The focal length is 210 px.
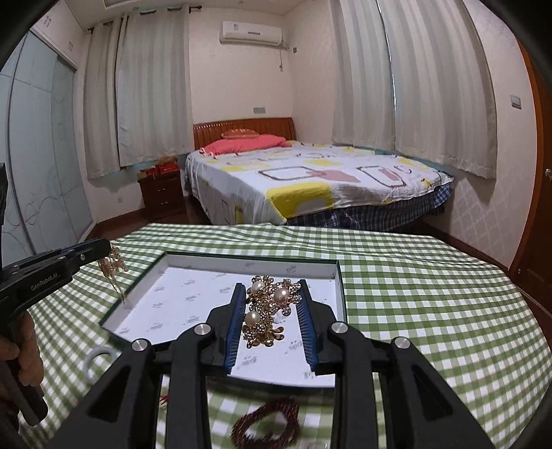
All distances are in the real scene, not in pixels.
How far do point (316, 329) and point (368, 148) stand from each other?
77.34 inches

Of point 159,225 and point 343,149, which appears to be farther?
point 343,149

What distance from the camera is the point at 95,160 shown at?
1643 millimetres

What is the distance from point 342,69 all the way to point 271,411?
2.362m

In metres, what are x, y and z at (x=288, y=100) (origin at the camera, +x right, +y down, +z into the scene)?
(0.279, -1.924, 2.528)

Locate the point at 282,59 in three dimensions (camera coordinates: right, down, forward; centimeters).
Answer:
(19.1, -249.4, 219.6)

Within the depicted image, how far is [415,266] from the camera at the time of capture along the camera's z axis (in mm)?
333

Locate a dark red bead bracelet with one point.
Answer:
(265,426)

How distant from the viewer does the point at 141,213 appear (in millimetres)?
2146

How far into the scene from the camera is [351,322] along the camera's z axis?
0.253 metres

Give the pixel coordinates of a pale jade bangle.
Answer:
(97, 353)

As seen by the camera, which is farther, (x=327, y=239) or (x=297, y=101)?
(x=297, y=101)

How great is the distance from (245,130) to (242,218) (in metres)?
1.764

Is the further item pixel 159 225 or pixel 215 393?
pixel 159 225

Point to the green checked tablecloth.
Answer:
(431, 293)

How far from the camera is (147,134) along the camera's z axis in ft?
6.104

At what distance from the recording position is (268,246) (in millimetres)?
423

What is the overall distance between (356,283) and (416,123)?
1554 mm

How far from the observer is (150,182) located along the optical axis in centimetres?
185.3

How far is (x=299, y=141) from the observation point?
2660 millimetres
